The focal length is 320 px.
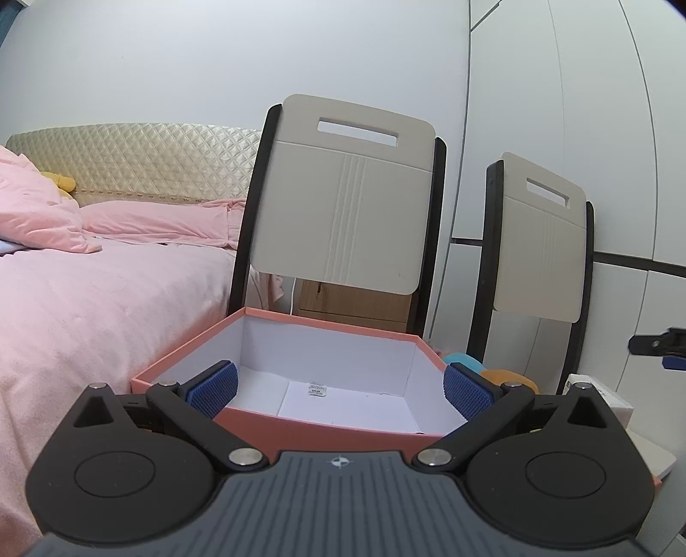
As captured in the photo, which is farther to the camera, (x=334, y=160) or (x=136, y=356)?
(x=334, y=160)

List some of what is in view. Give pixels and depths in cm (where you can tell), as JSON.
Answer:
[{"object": "open box", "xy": [326, 429], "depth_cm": 20.0}, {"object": "bench", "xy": [647, 454]}, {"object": "small label", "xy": [316, 389], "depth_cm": 52.0}, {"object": "pink bed", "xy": [98, 309], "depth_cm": 22.3}]

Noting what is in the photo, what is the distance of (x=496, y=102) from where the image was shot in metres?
1.12

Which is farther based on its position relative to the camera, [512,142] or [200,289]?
[512,142]

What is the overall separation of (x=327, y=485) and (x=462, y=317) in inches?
53.32

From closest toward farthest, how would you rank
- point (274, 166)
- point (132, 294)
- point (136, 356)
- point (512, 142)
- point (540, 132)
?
point (136, 356) → point (132, 294) → point (274, 166) → point (540, 132) → point (512, 142)

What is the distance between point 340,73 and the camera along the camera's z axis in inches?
50.67

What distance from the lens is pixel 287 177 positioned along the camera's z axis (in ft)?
1.70

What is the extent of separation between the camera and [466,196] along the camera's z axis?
1.37 m

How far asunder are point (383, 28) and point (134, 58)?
4.391 feet

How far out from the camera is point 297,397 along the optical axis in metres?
0.48

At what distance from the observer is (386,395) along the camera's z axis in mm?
537

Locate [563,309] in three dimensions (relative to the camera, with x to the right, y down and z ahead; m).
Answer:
(0.504, 0.050, 0.601)

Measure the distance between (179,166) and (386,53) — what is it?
1.15 meters

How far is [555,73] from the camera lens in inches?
28.64

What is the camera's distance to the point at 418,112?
1366 mm

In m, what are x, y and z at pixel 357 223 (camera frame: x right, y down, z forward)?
(0.028, -0.110, 0.537)

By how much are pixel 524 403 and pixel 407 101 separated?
160.7 centimetres
